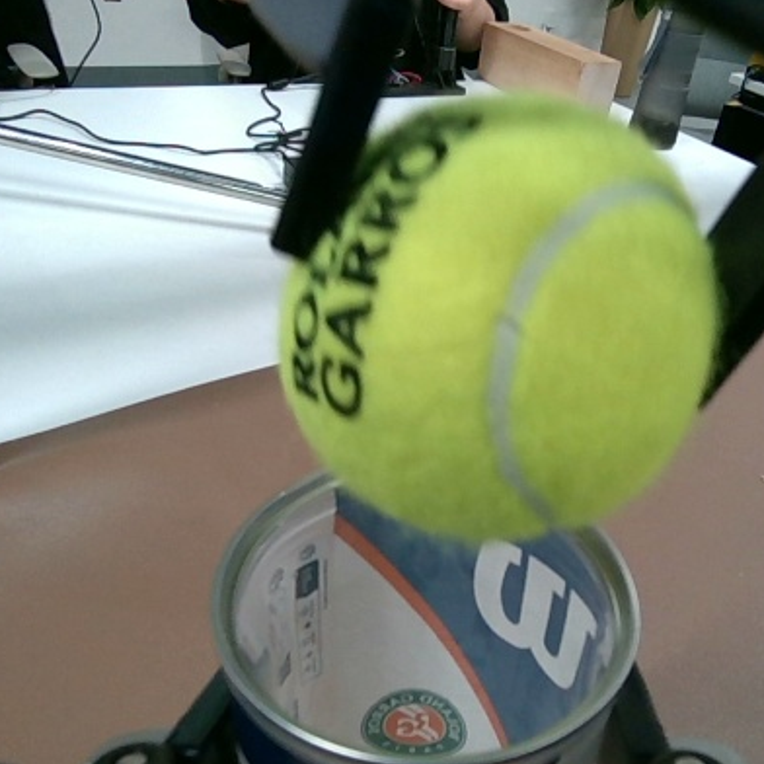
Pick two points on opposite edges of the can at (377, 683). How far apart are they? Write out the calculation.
True span: about 6.7 cm
Opposite edges: (229, 683), (622, 683)
Apparent span = 622 - 229 = 393 px
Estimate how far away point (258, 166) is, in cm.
83.1
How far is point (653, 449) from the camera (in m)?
0.124
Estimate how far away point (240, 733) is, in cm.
12.7
